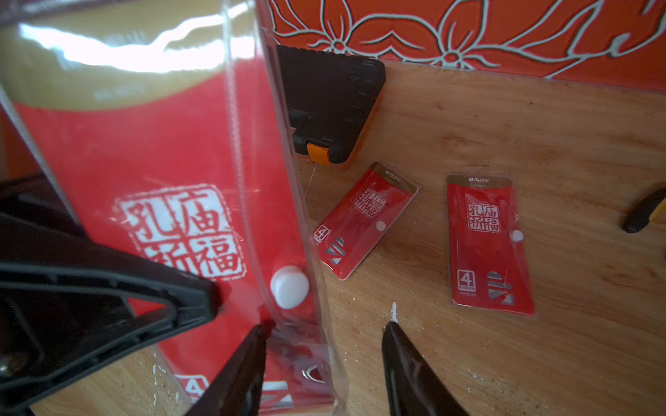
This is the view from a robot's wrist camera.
(1) What's the left-right separation from the fingertips to the white snap (inches)?
Solution: 0.5 inches left
(2) To point directly at the white snap, which way does the arm need to shift in the wrist camera view, upward or downward?
1) down
2) up
Solution: 2
(3) Give me the range from the camera to the white snap.
1) 3.4 inches
2) 2.0 inches
Solution: 1
